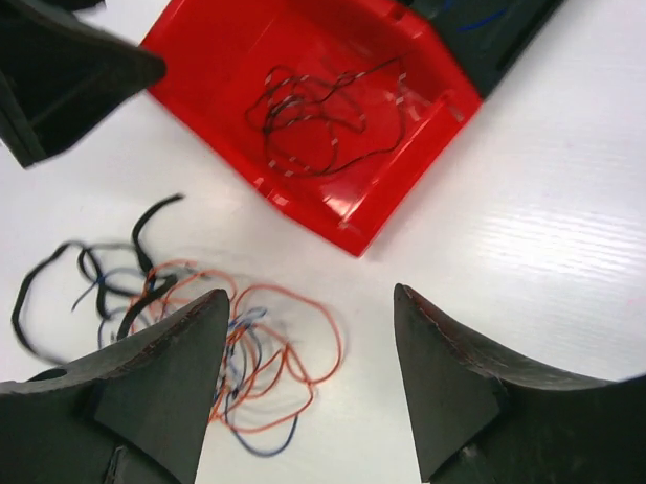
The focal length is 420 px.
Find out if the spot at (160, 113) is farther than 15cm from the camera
yes
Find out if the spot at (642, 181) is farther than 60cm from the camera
no
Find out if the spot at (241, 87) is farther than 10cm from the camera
yes
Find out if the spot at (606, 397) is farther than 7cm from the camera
no
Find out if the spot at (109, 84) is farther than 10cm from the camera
yes
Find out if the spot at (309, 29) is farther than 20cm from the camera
yes
